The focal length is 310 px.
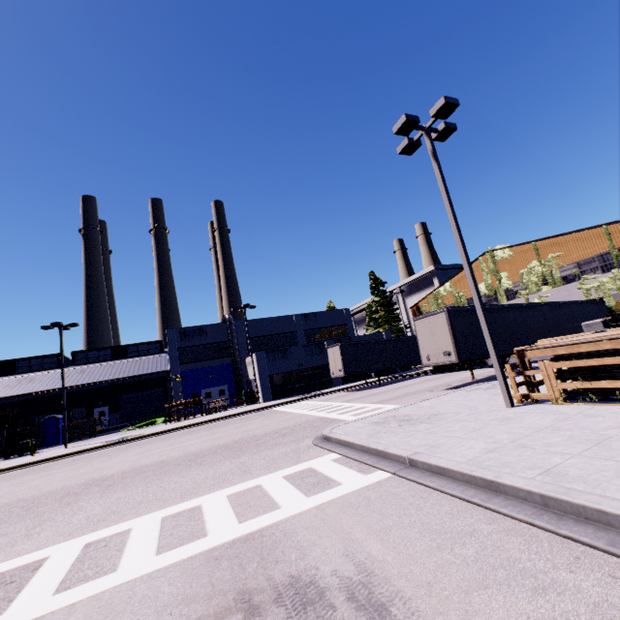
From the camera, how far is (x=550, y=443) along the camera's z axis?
595 centimetres

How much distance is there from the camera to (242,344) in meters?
39.0

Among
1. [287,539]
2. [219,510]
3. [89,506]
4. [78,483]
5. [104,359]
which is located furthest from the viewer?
[104,359]

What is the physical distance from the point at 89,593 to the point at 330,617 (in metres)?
3.77

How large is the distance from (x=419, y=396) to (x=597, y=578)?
1398 centimetres

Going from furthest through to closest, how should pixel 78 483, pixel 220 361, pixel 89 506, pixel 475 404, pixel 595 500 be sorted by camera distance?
pixel 220 361 > pixel 78 483 > pixel 475 404 > pixel 89 506 > pixel 595 500

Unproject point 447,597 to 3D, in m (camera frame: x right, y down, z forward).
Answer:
(1.40, 2.94, 3.17)

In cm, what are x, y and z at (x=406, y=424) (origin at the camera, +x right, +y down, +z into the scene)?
(302, 360, 973)

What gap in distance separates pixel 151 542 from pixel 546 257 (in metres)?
30.7

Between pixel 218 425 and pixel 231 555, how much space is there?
708 inches

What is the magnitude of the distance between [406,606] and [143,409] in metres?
44.2

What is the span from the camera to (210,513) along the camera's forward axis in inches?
256

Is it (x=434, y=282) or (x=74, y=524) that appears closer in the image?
(x=74, y=524)

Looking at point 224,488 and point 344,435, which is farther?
point 344,435

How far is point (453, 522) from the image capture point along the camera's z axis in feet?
14.6

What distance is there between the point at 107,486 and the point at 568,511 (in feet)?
41.5

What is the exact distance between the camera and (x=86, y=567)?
529cm

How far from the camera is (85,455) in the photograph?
1962 centimetres

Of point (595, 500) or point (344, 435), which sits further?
point (344, 435)

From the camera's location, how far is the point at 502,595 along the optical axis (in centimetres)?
306

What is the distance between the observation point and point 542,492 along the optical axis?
426 centimetres

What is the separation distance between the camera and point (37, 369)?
1543 inches

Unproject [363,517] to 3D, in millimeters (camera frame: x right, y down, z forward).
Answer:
(883, 3412, 5090)
